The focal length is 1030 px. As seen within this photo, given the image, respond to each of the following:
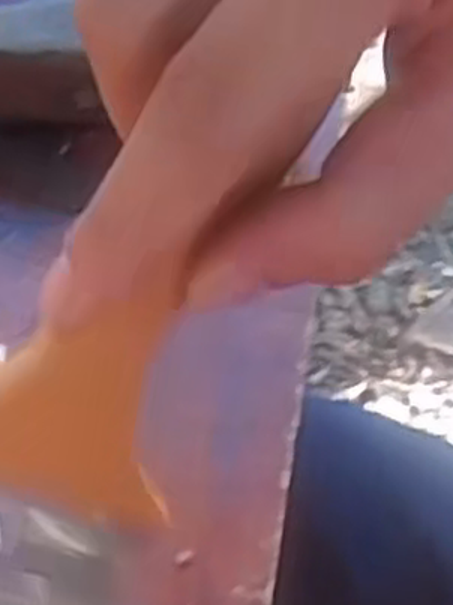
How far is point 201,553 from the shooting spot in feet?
0.914

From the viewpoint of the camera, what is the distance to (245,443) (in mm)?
299

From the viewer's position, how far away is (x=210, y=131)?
157 mm

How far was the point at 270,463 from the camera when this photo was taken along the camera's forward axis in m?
0.298

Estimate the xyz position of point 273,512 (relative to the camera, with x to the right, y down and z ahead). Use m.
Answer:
(0.013, 0.056, 0.288)

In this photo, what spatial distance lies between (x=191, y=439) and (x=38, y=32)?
15.4 centimetres

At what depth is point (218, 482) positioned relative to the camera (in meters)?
0.292

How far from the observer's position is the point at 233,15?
15.4 cm

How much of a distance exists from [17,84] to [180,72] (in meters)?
0.210

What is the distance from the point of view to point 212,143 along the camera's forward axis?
0.520 ft

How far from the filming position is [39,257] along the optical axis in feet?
1.109

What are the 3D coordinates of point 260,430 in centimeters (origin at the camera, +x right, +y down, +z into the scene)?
(1.0, 3.6, 30.1)

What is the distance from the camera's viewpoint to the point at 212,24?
0.509 ft

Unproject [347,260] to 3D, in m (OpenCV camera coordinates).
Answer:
(0.021, -0.008, 0.181)
